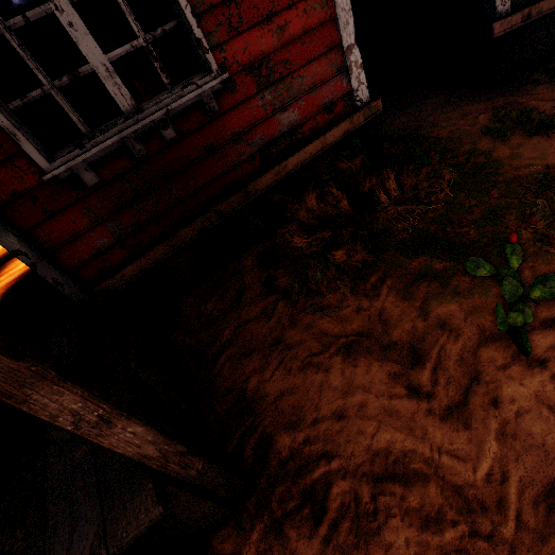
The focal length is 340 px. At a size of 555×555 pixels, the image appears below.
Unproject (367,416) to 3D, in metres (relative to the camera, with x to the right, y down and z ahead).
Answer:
(0.56, 0.84, 2.06)

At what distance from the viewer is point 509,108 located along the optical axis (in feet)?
11.5

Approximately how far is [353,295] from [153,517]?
6.02 ft

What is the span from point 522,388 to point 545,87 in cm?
366

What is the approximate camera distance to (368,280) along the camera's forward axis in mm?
2698

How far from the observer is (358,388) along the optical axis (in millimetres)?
2176

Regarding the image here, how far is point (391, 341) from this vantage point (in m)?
2.31

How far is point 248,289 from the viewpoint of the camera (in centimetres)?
320

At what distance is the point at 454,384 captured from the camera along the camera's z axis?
78.1 inches

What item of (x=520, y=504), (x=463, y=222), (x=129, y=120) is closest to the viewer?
(x=520, y=504)

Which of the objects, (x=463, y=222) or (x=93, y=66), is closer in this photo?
(x=93, y=66)

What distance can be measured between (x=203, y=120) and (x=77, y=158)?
37.0 inches

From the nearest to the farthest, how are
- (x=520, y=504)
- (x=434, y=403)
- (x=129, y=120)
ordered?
1. (x=520, y=504)
2. (x=434, y=403)
3. (x=129, y=120)

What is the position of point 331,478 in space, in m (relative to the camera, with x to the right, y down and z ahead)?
(0.32, 1.14, 1.96)

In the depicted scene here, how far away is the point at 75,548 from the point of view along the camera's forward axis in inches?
61.4

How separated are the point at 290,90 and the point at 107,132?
1.53m

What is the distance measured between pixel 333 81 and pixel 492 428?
303cm

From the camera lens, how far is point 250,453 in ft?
7.26

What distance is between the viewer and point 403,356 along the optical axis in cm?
221

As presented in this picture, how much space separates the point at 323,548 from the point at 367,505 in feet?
1.02

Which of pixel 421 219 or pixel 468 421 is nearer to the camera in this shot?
pixel 468 421

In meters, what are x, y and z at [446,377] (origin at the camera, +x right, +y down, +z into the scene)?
(1.03, 0.61, 2.02)
